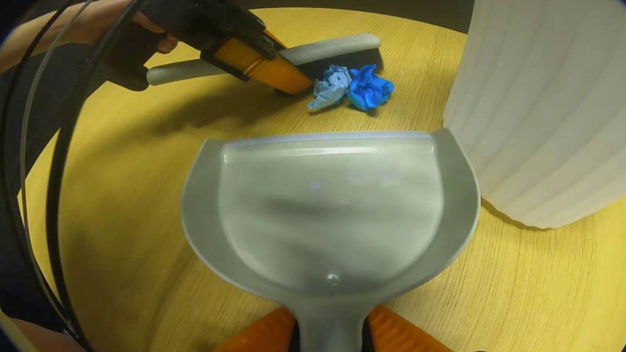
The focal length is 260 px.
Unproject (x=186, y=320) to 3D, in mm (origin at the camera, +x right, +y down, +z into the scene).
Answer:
(-100, 121, 145)

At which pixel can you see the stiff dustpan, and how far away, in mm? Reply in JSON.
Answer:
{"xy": [331, 212], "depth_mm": 171}

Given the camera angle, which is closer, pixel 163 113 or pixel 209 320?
pixel 209 320

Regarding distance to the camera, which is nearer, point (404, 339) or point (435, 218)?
point (404, 339)

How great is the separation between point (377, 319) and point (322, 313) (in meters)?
0.030

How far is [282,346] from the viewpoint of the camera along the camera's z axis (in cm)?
8.8

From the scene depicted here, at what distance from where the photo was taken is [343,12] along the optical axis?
39.7cm

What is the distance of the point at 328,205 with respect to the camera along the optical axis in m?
0.174

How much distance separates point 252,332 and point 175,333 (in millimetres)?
103

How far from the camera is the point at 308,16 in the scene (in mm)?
393

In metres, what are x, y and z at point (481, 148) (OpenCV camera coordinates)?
(0.120, -0.025, 0.152)

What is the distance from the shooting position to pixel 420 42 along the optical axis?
12.46 inches

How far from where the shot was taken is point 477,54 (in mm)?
125

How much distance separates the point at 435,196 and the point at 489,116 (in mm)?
76

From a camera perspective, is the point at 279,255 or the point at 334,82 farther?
the point at 334,82

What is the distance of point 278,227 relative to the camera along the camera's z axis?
0.170 meters

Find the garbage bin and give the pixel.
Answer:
(555, 94)

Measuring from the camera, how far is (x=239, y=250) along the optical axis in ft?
0.528

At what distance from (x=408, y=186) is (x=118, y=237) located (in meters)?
0.265
